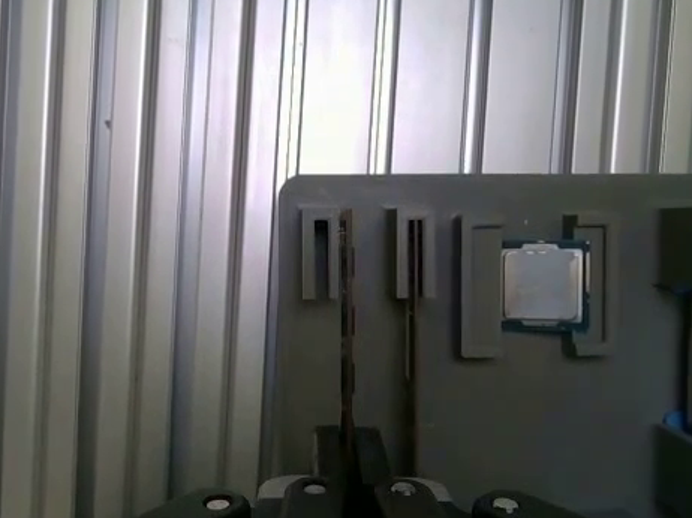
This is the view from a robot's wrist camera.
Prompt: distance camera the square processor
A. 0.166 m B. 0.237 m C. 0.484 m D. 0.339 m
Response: B.

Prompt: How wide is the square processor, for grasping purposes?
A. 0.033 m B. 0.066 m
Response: A.

